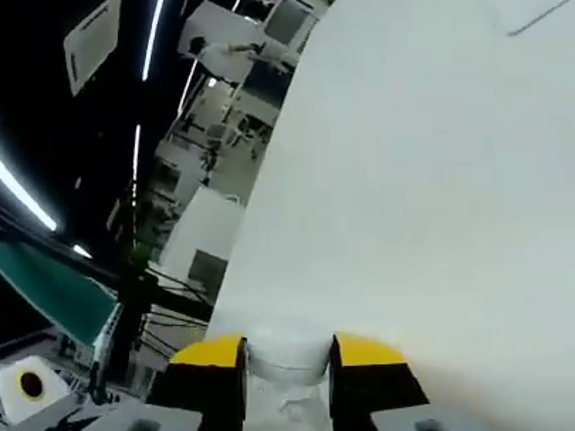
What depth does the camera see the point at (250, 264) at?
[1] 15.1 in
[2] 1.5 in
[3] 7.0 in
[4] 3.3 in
1

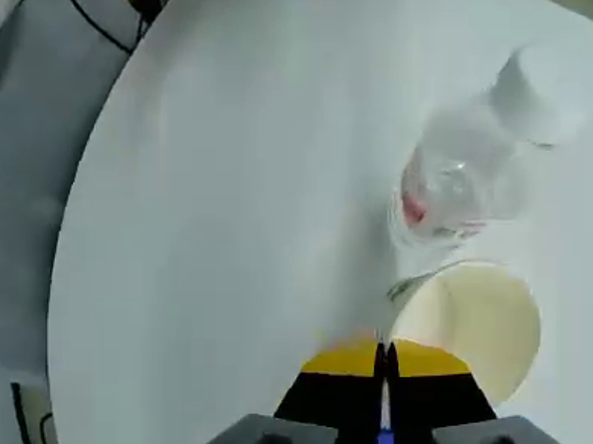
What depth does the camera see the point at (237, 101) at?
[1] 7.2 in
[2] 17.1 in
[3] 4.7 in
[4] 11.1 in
4

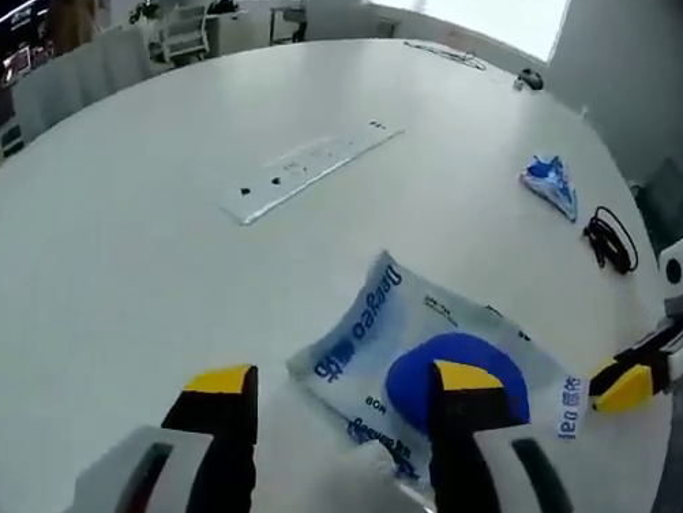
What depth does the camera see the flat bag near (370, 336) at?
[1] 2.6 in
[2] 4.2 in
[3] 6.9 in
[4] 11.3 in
3

